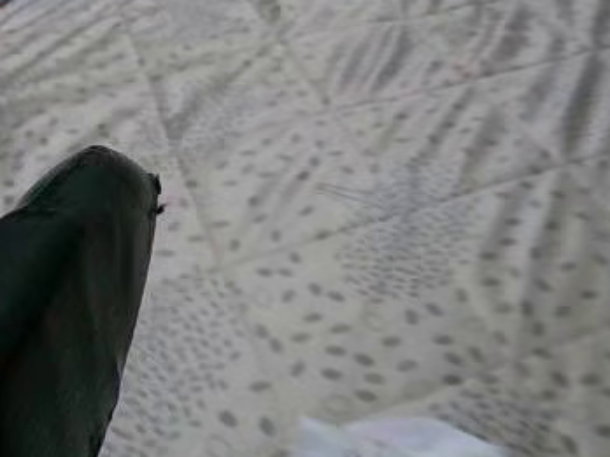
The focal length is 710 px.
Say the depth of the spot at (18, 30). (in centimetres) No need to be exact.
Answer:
54 centimetres
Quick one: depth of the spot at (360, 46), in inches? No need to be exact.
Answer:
20 inches
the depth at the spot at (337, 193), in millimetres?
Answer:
388 millimetres
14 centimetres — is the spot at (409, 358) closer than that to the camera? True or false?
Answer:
false
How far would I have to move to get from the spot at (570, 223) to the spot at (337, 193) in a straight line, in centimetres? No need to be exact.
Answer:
12 centimetres
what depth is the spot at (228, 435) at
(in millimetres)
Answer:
293 millimetres
